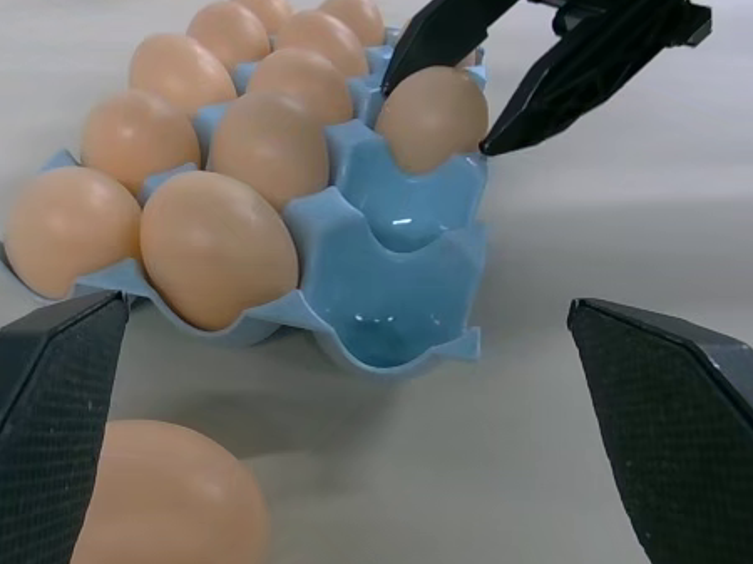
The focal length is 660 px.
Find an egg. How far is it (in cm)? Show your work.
Pixel: (216, 246)
Edges: (175, 176), (248, 307)
Size in the image = sqrt((248 - 175)^2 + (307 - 176)^2) = 150 px
Actual size: about 4.2 cm
Distance = focal length * actual size / size in the image = 660 * 4.2 / 150 = 18.5 cm
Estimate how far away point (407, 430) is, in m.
0.17
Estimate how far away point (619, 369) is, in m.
0.09
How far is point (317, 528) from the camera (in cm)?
14.9
